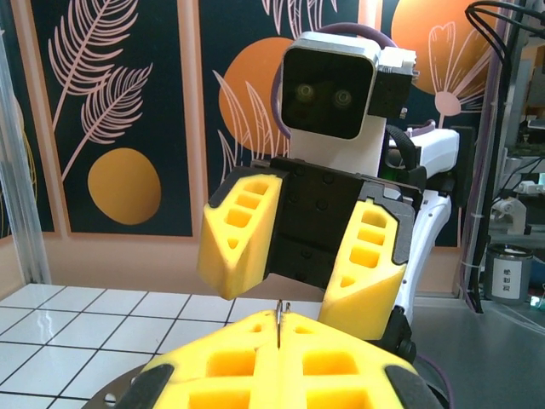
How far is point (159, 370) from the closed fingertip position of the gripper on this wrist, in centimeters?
3.8

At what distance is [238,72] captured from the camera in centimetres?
68.0

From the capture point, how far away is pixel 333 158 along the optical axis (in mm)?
185

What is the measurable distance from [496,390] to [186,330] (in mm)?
509

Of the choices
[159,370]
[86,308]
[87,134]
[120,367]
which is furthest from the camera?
[87,134]

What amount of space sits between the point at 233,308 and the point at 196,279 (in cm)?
15.7

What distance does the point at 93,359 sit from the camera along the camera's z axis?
547 mm

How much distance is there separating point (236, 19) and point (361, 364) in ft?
2.34

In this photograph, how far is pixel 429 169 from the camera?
0.41m

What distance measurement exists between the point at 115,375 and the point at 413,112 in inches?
27.96

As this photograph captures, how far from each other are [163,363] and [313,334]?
3.3cm

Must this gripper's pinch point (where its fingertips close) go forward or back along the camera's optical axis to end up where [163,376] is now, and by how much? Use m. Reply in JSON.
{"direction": "back", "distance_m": 0.033}

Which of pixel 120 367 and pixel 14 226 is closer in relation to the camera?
pixel 120 367

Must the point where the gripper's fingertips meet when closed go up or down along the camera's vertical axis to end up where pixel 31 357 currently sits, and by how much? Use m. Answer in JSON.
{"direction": "down", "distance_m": 0.215}

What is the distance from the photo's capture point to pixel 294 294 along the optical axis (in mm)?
782

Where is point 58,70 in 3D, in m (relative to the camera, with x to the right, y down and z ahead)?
(-0.456, -0.292, 0.715)

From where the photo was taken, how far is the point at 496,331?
2.035 feet

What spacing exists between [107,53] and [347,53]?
0.71 m

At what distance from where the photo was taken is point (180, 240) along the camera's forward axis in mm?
791

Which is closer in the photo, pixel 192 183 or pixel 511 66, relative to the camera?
pixel 511 66

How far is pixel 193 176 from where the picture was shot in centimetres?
75.1

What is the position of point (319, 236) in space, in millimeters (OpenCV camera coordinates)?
(27, 17, 189)

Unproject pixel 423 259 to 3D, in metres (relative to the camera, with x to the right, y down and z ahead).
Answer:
(0.206, 0.071, 0.451)

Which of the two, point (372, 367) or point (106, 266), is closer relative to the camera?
point (372, 367)

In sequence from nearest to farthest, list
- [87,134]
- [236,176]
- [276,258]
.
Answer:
1. [236,176]
2. [276,258]
3. [87,134]

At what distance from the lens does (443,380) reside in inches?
19.62

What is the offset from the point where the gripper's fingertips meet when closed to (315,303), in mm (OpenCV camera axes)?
(93, 172, 621)
